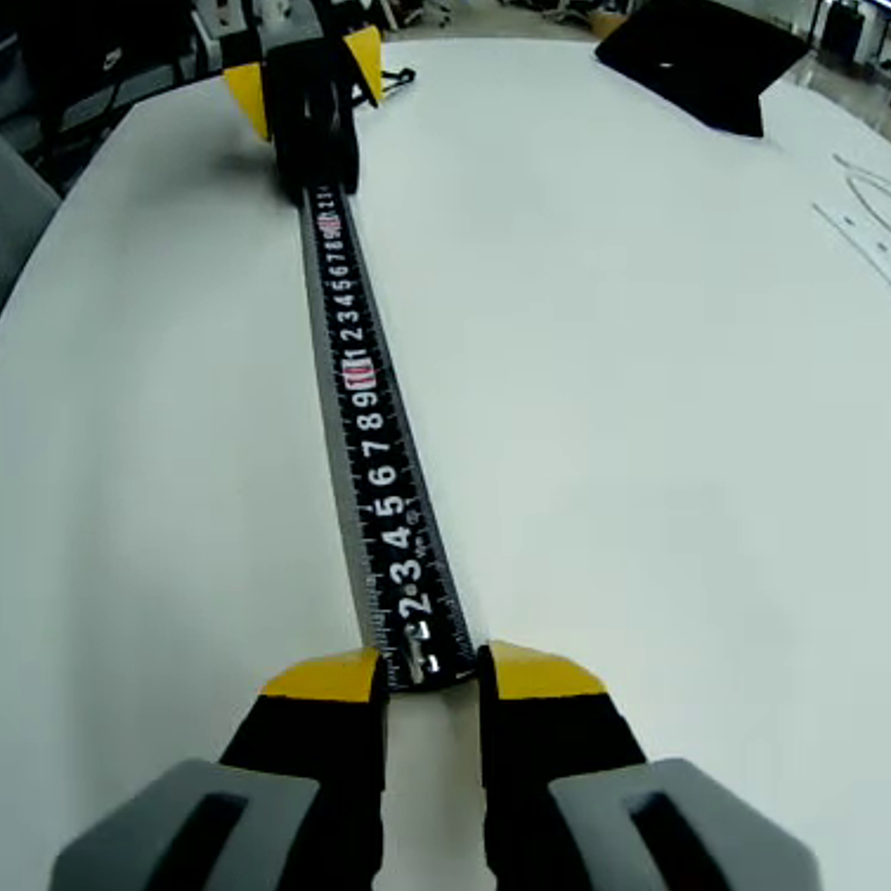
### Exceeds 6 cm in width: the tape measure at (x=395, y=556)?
no

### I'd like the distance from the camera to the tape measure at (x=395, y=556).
0.132 m or so.

